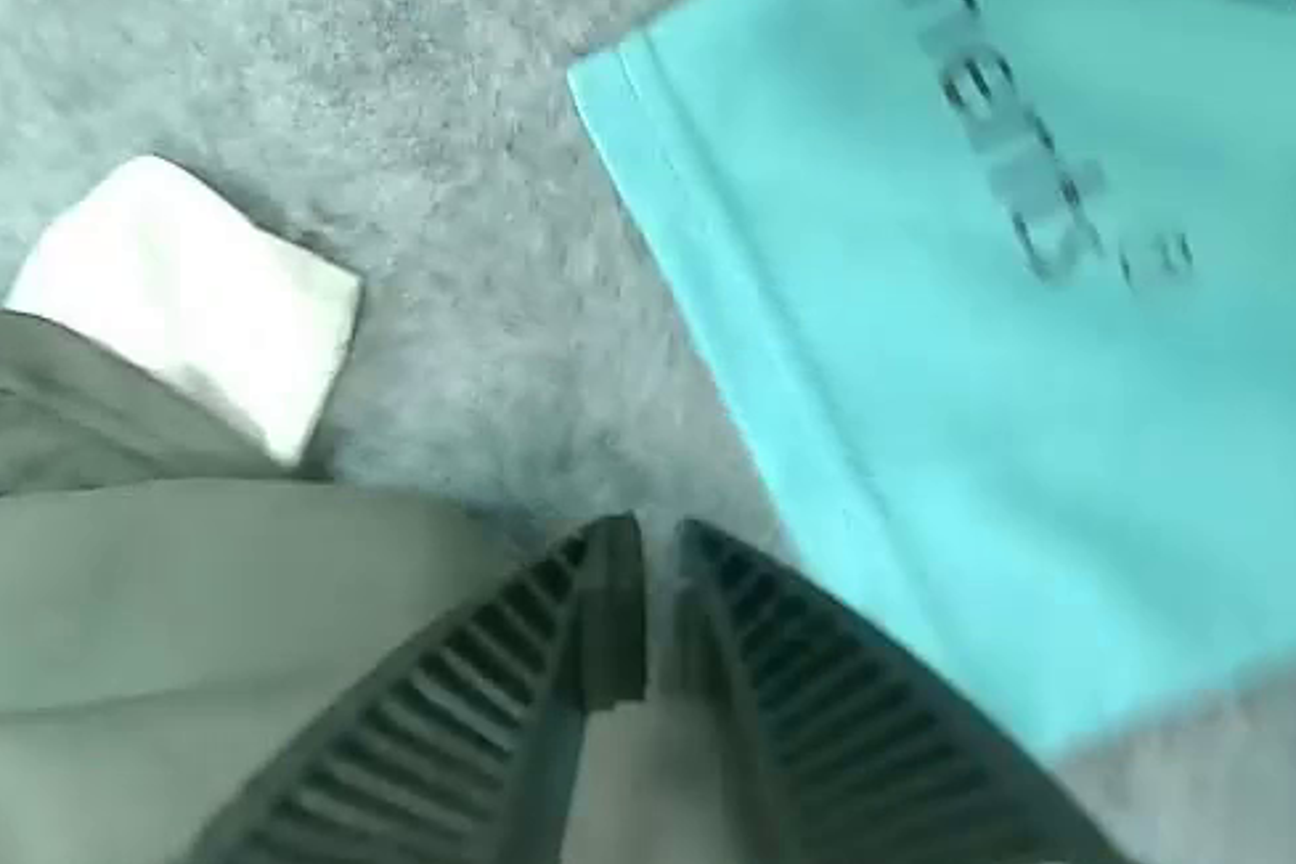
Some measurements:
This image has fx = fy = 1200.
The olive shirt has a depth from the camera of twenty-one centimetres.
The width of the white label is four centimetres.
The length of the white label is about six centimetres.
